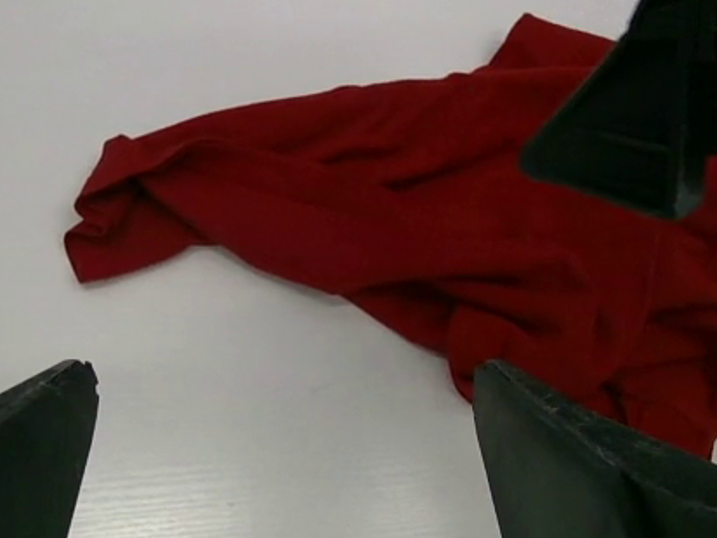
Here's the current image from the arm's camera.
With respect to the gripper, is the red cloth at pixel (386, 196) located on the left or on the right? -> right
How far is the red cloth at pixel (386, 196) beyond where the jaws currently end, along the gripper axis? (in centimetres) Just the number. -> 24.9
